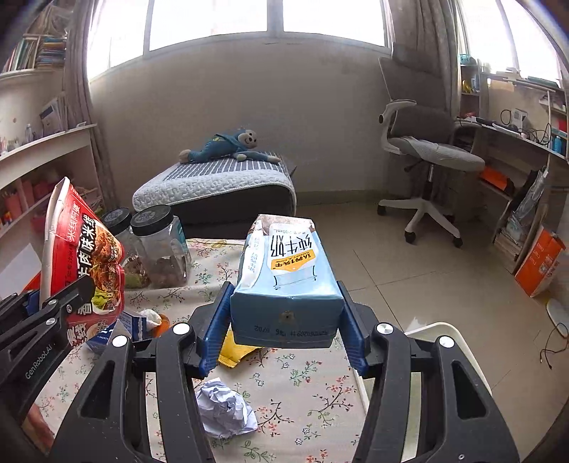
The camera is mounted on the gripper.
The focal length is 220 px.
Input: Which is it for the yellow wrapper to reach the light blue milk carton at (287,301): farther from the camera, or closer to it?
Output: closer
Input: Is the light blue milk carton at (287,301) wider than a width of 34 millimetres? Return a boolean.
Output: True
